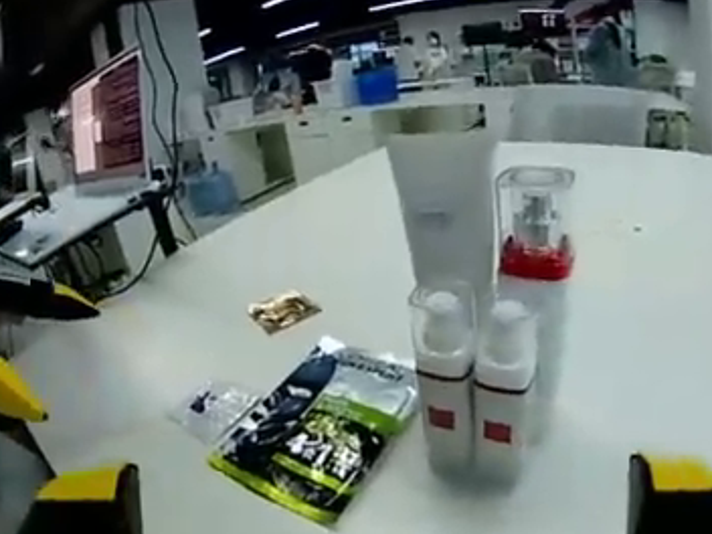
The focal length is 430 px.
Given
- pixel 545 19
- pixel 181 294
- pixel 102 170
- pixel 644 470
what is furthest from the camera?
pixel 545 19

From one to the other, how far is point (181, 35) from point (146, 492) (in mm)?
4945

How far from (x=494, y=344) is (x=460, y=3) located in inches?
231.33

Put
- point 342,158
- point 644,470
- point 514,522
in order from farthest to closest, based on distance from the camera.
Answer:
1. point 342,158
2. point 514,522
3. point 644,470

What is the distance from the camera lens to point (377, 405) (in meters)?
0.298

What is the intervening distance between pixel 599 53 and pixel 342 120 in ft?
8.094

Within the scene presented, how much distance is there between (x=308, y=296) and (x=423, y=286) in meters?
0.252

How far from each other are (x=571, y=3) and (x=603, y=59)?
1846 millimetres

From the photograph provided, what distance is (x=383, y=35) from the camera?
16.949ft

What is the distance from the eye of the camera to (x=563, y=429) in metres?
0.241

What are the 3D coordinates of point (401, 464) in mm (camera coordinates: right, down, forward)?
(28, 126, 249)

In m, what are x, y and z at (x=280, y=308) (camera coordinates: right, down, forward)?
(-0.084, 0.046, 0.465)

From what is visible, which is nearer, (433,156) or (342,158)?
(433,156)

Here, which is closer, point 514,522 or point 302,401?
point 514,522

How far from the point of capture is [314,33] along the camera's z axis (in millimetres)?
5129

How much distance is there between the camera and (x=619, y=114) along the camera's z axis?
0.955m

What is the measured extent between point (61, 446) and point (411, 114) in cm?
309.4

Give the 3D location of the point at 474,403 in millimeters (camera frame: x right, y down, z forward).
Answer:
(58, 68, 197)

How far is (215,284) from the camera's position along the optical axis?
56.3 cm

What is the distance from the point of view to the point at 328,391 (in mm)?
321

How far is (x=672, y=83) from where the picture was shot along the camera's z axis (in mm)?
2710

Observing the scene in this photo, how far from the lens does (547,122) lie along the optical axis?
111.0 centimetres
